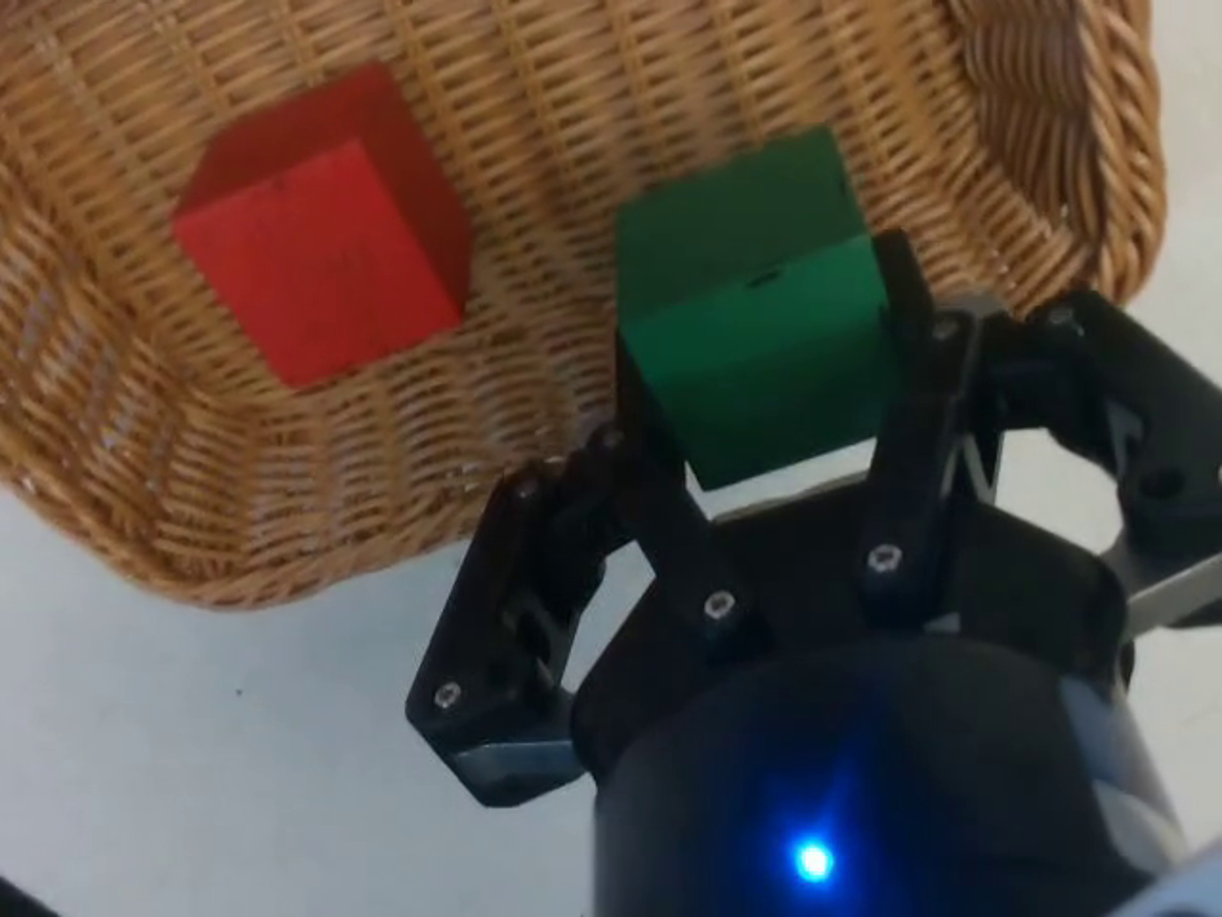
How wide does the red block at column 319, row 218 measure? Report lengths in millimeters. 64 millimeters
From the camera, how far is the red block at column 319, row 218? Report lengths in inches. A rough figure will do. 10 inches
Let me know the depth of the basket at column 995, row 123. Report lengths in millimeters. 301 millimeters
